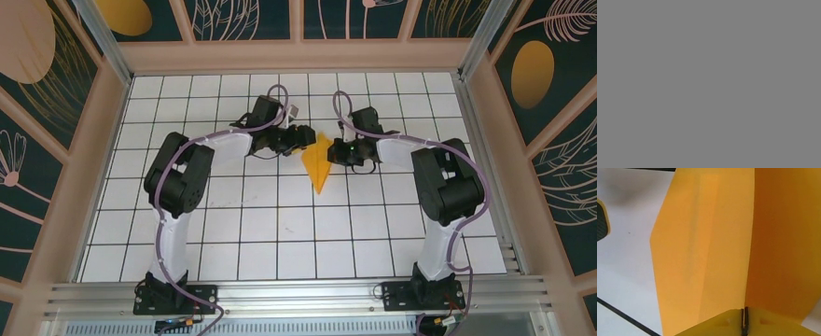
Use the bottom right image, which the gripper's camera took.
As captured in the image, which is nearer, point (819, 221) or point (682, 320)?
point (819, 221)

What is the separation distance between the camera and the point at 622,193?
170mm

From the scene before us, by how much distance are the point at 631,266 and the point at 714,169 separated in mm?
89

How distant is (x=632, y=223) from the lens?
16.7 centimetres

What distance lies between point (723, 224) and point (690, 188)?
0.096 ft

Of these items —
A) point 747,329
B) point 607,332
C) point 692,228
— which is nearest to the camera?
point 747,329

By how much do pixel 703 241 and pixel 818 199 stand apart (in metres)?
0.060

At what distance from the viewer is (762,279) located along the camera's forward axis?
0.107m

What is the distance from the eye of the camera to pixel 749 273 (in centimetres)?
11.0

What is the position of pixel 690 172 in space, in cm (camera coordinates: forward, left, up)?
(12.9, 0.9, 4.0)

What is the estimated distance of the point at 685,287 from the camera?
0.463 ft

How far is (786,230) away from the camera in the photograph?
0.322 feet

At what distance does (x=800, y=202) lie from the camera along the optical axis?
93 millimetres

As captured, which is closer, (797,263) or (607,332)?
(797,263)

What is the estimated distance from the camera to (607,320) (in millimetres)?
200

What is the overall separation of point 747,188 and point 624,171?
0.320ft

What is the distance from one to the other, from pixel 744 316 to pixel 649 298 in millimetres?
94

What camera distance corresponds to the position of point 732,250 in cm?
11.1

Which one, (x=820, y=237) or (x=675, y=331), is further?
(x=675, y=331)

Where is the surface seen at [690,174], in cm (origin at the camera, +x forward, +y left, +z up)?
(12.9, 0.9, 3.9)

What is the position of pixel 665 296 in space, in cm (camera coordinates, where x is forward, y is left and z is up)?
(15.4, 2.4, -2.5)

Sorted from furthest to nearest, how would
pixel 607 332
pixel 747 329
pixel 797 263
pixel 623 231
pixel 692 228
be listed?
pixel 607 332 > pixel 623 231 > pixel 692 228 > pixel 797 263 > pixel 747 329

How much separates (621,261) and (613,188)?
4.9 centimetres
